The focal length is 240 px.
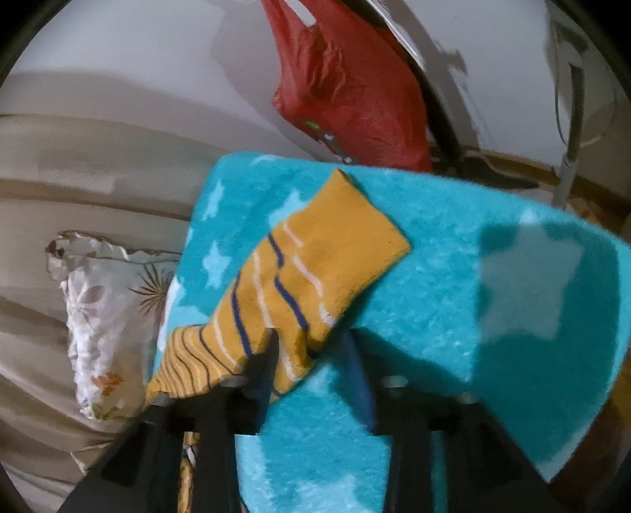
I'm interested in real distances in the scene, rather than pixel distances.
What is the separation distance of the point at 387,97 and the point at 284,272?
30.2cm

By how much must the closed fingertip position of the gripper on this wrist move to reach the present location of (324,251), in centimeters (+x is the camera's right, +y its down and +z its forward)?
(0.6, -4.7, 0.2)

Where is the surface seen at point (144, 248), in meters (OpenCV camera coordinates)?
(-0.277, -0.039, 0.332)

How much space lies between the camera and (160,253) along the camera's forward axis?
359mm

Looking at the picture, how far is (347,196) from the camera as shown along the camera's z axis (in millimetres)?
133

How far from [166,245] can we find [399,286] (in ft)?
1.266

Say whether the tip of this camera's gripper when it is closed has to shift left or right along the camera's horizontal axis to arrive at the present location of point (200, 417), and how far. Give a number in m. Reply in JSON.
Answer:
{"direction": "left", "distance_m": 0.035}

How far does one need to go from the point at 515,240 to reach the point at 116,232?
0.451 metres

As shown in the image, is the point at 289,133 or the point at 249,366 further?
the point at 289,133

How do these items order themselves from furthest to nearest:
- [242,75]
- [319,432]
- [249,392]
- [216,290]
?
[242,75] > [216,290] > [319,432] > [249,392]

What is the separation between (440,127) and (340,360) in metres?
0.488

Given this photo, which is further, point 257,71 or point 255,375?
point 257,71

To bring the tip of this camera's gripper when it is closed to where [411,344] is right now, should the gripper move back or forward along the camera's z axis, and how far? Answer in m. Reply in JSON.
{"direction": "back", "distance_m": 0.031}

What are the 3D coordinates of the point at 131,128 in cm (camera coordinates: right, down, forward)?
(-27.5, -21.8, 24.4)

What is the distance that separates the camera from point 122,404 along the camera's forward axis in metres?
0.361

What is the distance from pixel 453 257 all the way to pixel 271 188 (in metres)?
0.160

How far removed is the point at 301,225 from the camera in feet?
0.483

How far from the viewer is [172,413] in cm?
6.0

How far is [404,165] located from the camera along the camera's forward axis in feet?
1.113

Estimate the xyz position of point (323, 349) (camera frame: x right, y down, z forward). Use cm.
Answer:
(0.7, 4.2, 12.7)

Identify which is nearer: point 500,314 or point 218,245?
point 500,314

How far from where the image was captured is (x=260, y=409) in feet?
0.243

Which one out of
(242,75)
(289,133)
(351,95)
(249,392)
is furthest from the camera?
(289,133)

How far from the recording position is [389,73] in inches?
9.67

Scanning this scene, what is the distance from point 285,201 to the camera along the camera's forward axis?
0.186 metres

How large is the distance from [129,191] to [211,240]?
18.9 cm

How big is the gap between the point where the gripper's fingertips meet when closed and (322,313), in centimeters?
1.9
